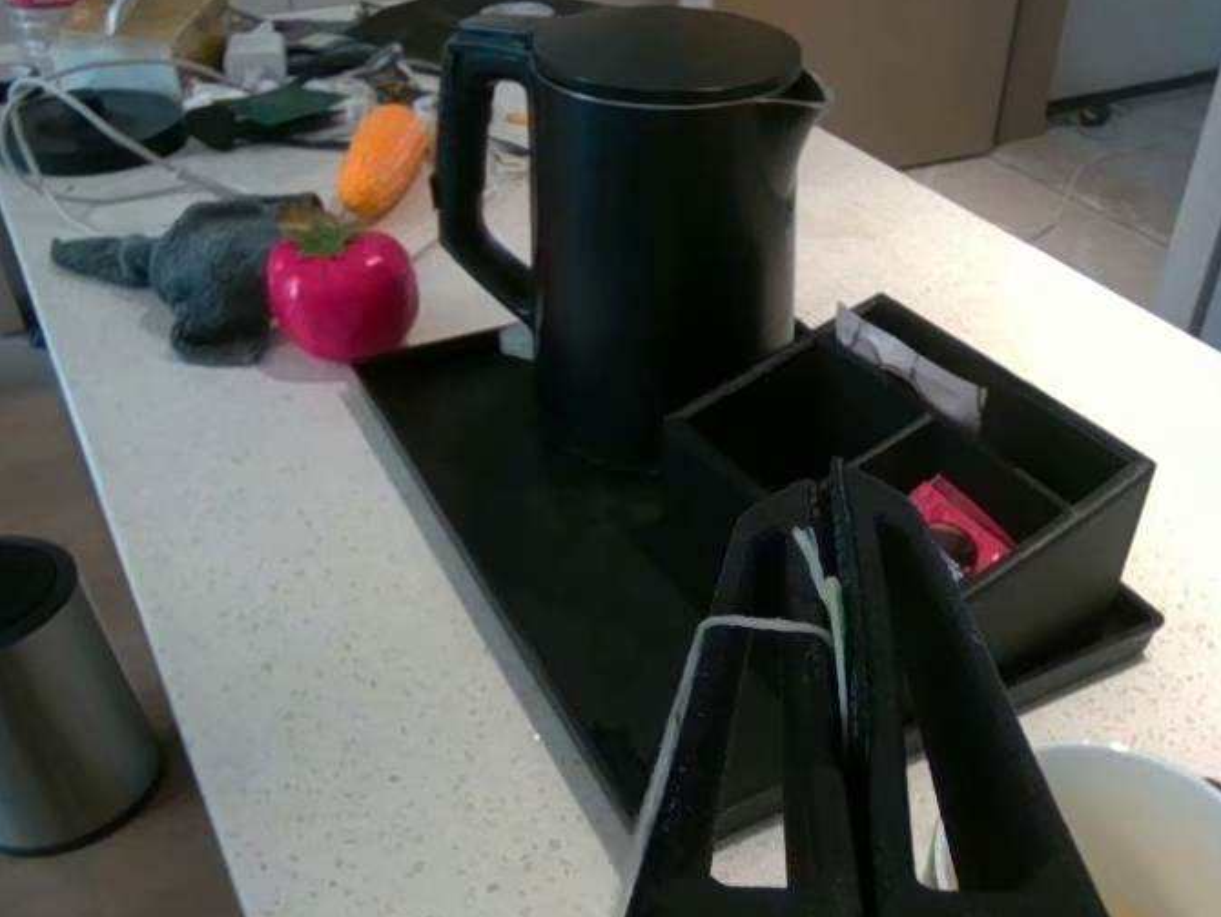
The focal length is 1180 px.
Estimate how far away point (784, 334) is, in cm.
57.7
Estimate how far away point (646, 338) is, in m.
0.544
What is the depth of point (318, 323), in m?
0.650
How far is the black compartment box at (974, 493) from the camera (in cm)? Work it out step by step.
Real size ≈ 19.7 cm
Edges: (684, 407), (1131, 541)
Apparent size = √((1131 - 684)² + (541 - 407)²) = 467 px
Depth = focal length × real size / apparent size = 1180 × 19.7 / 467 = 49.8 cm
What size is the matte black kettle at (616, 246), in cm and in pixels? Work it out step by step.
Real size ≈ 21.1 cm
Edges: (591, 459), (644, 9)
Apparent size = √((644 - 591)² + (459 - 9)²) = 453 px
